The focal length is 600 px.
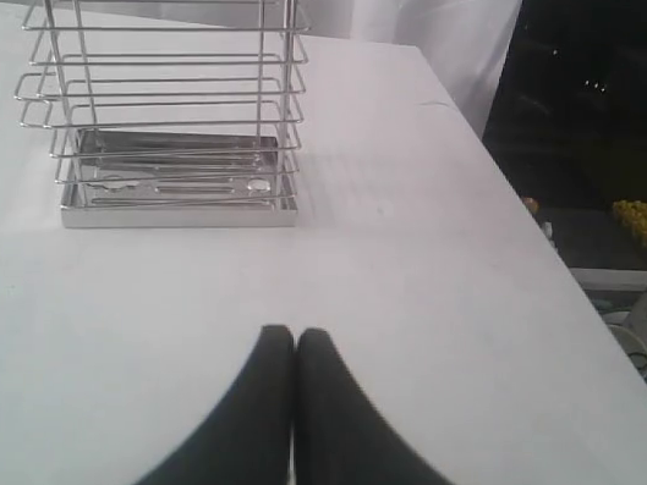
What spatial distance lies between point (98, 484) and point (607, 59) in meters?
1.579

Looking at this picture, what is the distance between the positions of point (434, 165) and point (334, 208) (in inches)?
4.32

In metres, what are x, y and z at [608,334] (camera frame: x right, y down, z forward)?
(0.167, 0.053, 0.368)

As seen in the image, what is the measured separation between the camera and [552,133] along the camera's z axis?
5.312 feet

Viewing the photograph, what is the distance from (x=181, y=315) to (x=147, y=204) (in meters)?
0.090

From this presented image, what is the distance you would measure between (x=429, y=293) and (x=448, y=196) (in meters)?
0.111

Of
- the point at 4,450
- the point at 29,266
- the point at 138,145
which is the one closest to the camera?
the point at 4,450

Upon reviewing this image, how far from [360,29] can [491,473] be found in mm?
551

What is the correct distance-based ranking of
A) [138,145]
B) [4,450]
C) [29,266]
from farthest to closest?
[138,145]
[29,266]
[4,450]

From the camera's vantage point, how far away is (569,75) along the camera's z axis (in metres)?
1.543

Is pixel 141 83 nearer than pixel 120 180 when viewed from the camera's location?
No

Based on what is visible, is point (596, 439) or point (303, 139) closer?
point (596, 439)

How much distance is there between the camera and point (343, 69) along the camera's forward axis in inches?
24.30

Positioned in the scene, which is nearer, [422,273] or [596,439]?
[596,439]

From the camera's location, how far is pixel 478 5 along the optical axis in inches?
27.49

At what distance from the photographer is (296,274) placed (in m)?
0.371

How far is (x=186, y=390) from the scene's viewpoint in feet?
0.974

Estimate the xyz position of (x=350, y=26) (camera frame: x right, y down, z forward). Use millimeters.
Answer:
(32, -256, 704)

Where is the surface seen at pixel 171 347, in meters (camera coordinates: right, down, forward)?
(-0.079, 0.055, 0.315)

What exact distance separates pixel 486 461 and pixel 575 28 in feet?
4.713

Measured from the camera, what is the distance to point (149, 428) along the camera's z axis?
11.01 inches

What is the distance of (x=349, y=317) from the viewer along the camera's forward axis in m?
0.349

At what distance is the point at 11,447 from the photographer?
0.263 meters
